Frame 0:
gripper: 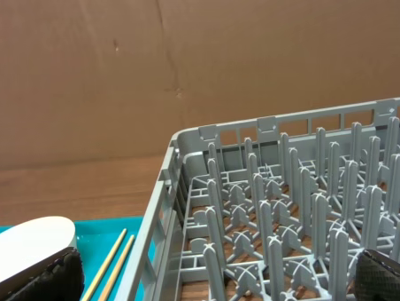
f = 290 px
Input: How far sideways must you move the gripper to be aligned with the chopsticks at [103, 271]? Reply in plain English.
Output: In the left-right direction, the chopsticks at [103, 271] are displaced from the claw by 13.9 cm to the left.
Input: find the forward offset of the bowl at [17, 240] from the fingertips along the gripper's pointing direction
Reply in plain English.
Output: The approach-axis offset between the TCP and the bowl at [17, 240] is 20.8 cm.
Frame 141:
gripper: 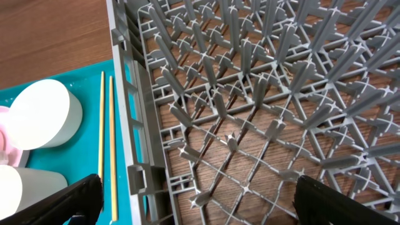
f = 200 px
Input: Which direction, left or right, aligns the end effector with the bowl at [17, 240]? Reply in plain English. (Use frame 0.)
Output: Compared with the jaws, the bowl at [17, 240] is off to the left.
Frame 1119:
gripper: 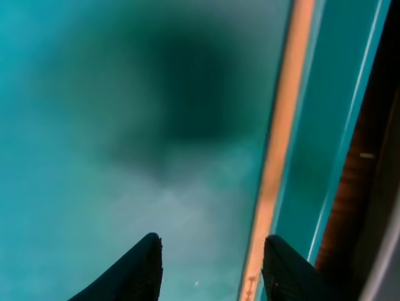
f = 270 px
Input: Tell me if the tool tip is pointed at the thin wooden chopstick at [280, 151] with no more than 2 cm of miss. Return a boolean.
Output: False
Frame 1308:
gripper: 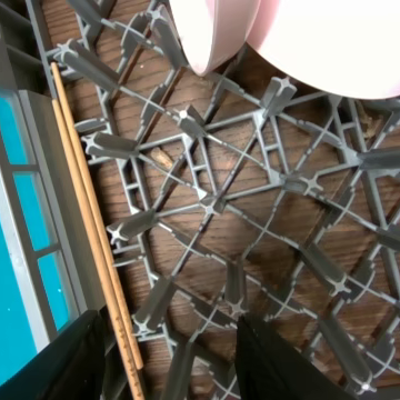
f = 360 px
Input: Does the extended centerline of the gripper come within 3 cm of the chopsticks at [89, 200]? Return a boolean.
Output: False
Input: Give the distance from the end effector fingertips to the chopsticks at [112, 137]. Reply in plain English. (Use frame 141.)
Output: From the end effector fingertips to the chopsticks at [112, 137] it is 27.9 cm.
